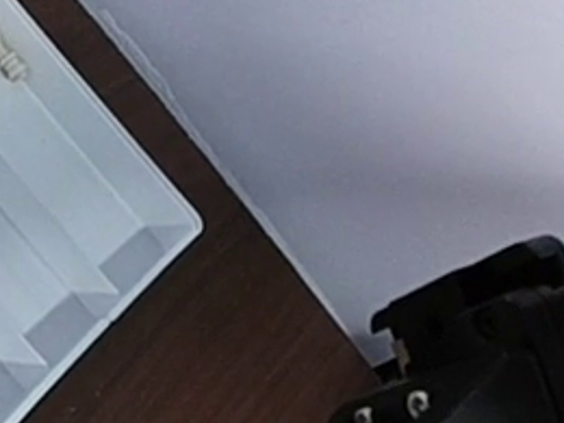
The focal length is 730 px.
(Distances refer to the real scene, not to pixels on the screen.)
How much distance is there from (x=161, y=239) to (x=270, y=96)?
20.6 centimetres

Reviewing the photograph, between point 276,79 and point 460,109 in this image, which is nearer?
point 460,109

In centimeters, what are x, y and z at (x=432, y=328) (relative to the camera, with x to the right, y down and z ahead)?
(4.0, 3.0, 18.6)

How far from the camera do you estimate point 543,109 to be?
593mm

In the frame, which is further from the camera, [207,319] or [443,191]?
[443,191]

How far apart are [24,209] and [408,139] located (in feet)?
1.121

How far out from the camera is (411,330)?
0.192 metres

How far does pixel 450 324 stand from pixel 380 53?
1.590 feet

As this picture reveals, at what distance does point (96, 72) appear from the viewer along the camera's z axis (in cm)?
60.6

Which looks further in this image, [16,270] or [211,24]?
[211,24]

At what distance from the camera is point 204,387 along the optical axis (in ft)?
1.666

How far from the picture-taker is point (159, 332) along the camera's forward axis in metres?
0.502

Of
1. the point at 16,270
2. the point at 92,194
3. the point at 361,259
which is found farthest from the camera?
the point at 361,259

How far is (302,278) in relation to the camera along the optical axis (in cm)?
72.9

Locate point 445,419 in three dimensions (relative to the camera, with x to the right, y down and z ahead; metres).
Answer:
(0.032, 0.040, 0.136)

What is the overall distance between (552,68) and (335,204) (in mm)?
241

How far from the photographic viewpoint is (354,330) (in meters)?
0.738

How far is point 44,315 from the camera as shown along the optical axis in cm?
43.2

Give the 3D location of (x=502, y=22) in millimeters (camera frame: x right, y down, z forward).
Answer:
(181, -161, 580)

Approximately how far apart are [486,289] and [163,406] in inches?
13.58

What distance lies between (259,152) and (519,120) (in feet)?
0.812

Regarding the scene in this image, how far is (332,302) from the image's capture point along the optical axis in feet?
2.414

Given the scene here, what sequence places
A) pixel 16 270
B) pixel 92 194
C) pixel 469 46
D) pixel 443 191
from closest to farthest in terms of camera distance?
1. pixel 16 270
2. pixel 92 194
3. pixel 469 46
4. pixel 443 191
